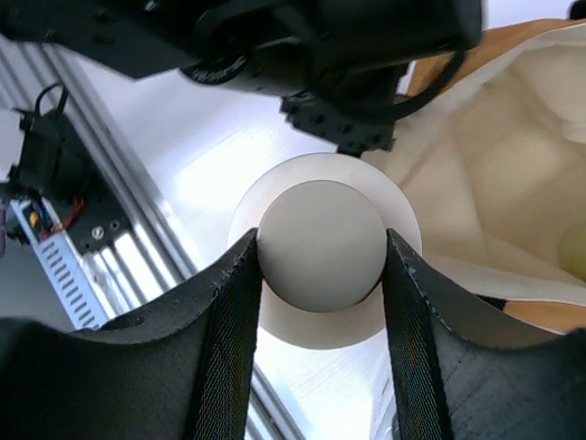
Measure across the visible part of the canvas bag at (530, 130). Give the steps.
Real size ~ 17.2 cm
Endpoints: (530, 22), (530, 299)
Size in pixels = 299 - 22 = 277 px
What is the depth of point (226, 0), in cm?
13.3
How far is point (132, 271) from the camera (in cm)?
51.9
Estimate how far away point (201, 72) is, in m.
0.166
